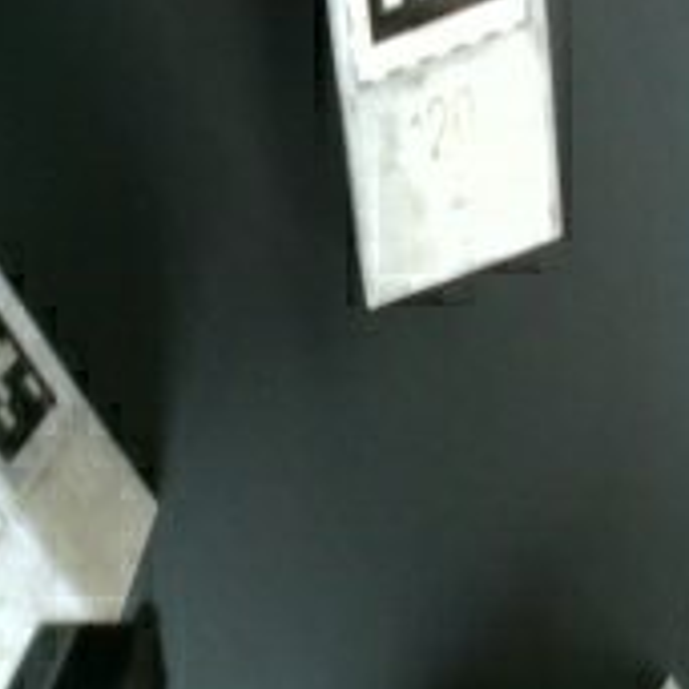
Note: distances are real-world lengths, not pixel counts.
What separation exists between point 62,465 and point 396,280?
5.9cm

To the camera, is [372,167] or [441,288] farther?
[441,288]

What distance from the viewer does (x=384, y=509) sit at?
0.13 meters

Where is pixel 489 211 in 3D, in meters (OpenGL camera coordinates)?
(0.021, 0.011, -0.092)

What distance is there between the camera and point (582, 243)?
0.408 feet

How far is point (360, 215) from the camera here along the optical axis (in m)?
0.09

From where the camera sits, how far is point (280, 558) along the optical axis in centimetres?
13.1

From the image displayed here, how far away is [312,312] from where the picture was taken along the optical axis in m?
0.12

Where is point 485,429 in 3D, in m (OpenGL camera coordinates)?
(0.029, -0.010, -0.129)

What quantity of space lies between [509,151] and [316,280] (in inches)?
1.76

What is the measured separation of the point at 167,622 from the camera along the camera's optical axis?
5.19 inches

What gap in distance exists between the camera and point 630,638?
0.449 feet

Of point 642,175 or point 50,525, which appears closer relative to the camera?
point 50,525

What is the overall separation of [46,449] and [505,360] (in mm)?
84

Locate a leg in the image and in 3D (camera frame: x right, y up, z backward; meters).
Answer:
(453,110), at (0.016, 0.019, -0.090)

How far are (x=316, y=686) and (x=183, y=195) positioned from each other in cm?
6.3

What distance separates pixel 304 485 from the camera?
0.13 metres
